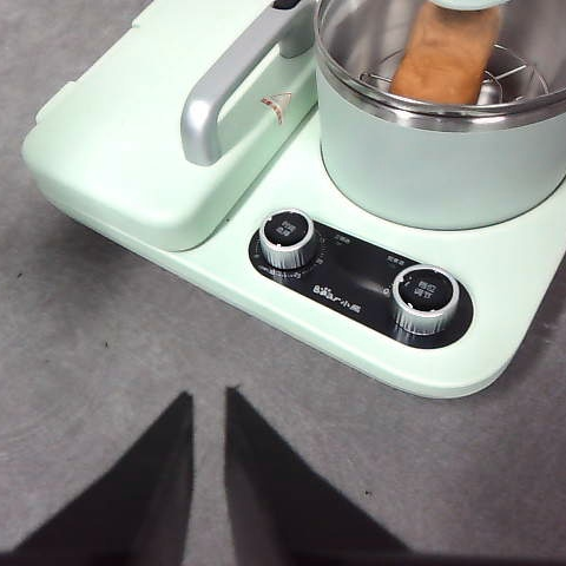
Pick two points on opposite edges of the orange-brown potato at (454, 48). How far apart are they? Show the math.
Actual size ≈ 4.3 cm
Opposite edges: (410, 35), (487, 59)
Size in pixels = √((487 − 410)² + (59 − 35)²) = 81 px
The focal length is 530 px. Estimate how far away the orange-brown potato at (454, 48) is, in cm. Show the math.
Depth = focal length × actual size ÷ size in pixels = 530 × 4.3 ÷ 81 = 28.1 cm
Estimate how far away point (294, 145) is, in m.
0.37
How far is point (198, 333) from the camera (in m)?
0.38
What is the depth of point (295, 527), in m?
0.07
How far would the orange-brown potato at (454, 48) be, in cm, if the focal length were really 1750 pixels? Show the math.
Depth = focal length × actual size ÷ size in pixels = 1750 × 4.3 ÷ 81 = 92.9 cm
